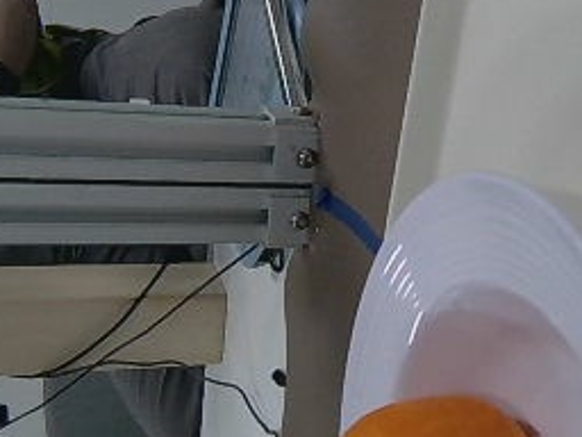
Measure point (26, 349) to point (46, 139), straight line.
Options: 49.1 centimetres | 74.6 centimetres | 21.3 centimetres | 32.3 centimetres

74.6 centimetres

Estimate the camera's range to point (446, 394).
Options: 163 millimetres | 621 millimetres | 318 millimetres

318 millimetres

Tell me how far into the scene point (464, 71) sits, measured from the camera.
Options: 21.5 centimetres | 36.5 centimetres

36.5 centimetres

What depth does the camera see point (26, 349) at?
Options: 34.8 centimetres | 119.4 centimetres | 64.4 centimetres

119.4 centimetres

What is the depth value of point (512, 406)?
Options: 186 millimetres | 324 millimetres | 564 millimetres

324 millimetres

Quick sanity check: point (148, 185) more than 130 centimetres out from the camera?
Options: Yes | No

No

